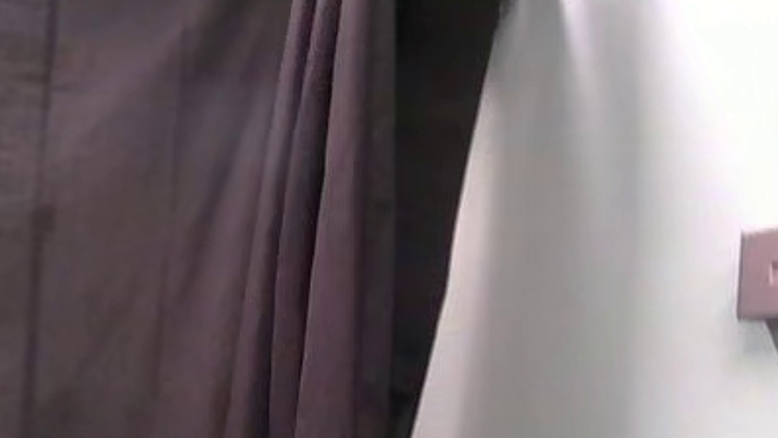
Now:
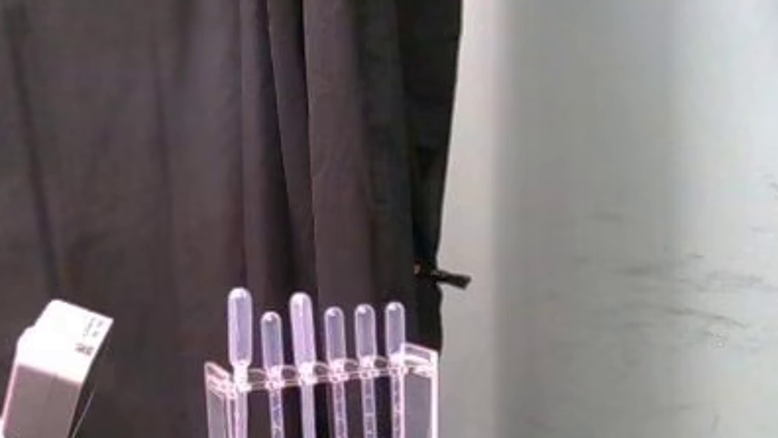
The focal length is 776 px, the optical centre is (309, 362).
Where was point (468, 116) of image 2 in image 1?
[440, 362]
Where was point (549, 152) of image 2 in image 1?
[512, 415]
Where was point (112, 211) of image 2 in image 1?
[96, 405]
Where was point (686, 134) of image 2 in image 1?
[638, 434]
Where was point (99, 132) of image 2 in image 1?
[99, 331]
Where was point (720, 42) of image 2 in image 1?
[672, 363]
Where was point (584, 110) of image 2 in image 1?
[548, 387]
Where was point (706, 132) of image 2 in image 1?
[656, 437]
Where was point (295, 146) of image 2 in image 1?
[284, 382]
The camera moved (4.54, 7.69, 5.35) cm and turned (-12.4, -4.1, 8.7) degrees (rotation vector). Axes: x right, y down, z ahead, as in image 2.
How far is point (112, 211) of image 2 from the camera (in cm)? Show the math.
Same point in image 1: (96, 405)
Lens distortion: small
With the camera's turn undone = (96, 405) rotated by (12.4, 4.1, -8.7) degrees = (149, 265)
Disparity in y = 265 - 211 = 54 px
Pixels from centre = 265 - 362 = -97 px
Depth = (focal length · move down - pixels from centre · move ahead) / disparity = (776 · 7.69 - (-97) · 5.35) / 54 = (5967.44 - (-518.95)) / 54 = 6486.39 / 54 = 120.1 cm
